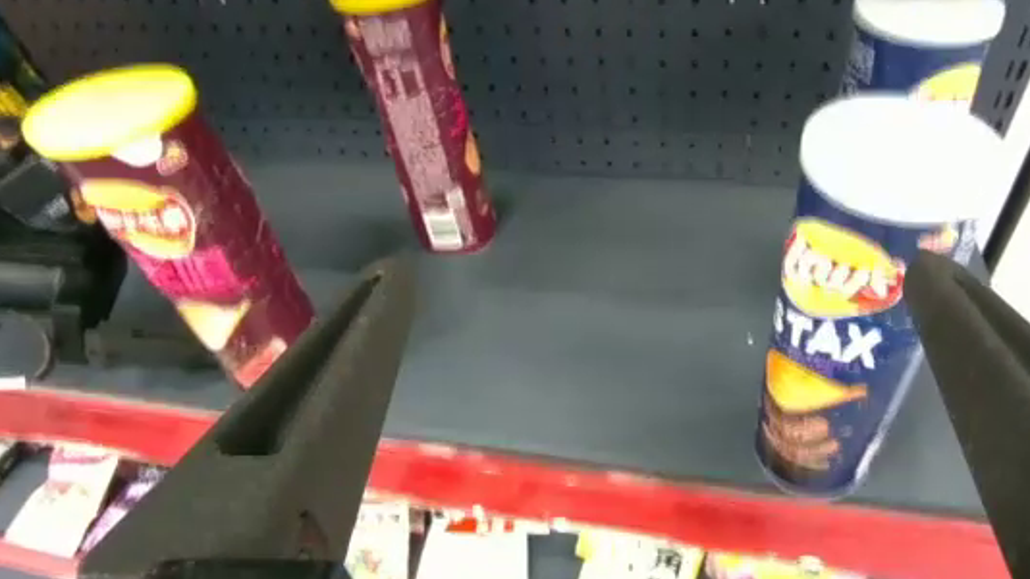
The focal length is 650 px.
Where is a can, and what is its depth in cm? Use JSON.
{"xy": [116, 122], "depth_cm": 27.5}
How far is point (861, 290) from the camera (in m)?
0.235
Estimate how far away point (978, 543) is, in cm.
33.2
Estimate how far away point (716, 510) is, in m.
0.357
